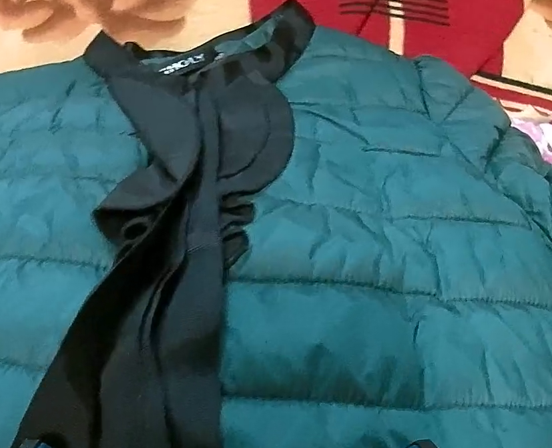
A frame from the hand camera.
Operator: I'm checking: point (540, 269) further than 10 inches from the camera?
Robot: no
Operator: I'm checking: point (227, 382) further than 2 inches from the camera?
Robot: yes
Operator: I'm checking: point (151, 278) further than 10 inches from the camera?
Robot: no
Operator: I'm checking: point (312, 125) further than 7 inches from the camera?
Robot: yes
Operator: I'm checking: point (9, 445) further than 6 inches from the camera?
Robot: no
